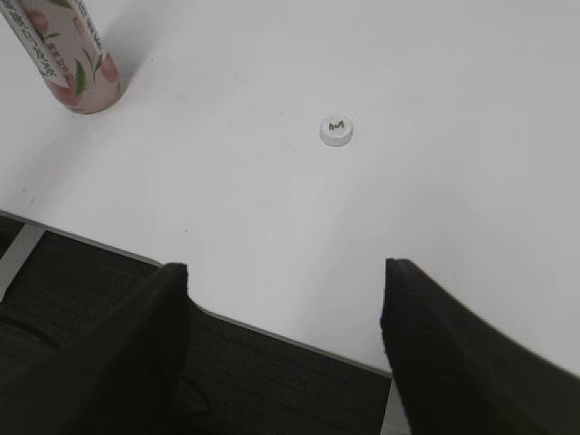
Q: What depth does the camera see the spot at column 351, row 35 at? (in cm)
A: The camera is 46.3 cm from the spot at column 351, row 35.
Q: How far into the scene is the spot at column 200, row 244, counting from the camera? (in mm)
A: About 359 mm.
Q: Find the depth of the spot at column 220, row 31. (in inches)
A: 18.6 in, roughly.
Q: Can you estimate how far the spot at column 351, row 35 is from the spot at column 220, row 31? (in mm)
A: ~137 mm
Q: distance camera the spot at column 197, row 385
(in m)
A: The depth is 0.985 m.
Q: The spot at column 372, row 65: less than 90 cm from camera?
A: Yes
